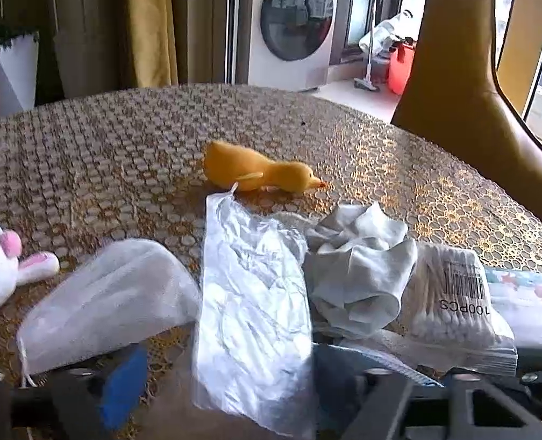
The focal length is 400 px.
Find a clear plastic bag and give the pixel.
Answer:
[252,310]

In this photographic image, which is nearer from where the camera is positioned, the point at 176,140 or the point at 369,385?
the point at 369,385

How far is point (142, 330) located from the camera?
0.714 ft

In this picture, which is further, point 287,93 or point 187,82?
point 187,82

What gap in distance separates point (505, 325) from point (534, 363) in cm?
4.8

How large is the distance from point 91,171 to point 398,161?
1.095ft

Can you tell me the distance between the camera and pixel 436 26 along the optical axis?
651 millimetres

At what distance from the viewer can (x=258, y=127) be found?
475 mm

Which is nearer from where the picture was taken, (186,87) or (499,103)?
(186,87)

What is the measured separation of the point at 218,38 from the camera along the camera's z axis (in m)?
1.458

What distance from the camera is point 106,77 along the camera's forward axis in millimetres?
1500

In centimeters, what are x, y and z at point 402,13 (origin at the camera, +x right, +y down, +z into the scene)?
(87.3, -134.5, 226.8)

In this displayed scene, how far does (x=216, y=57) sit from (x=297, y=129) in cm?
118.6

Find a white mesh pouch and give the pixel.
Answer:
(109, 305)

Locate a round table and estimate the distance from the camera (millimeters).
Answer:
(104, 149), 408 millimeters

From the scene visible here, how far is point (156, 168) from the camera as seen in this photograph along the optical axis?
38.3 cm

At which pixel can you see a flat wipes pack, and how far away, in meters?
(534, 305), 0.252 meters

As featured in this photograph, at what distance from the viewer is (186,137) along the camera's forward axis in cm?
44.1

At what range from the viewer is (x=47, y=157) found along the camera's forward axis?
0.389m

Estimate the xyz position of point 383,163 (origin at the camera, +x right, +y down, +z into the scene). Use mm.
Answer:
(127, -65, 438)

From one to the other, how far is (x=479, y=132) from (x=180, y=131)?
0.531 metres

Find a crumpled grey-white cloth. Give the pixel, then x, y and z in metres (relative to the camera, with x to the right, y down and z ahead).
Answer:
(362,262), at (0.053, 0.024, 0.228)

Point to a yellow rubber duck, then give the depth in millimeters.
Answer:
[261, 171], 350 millimeters
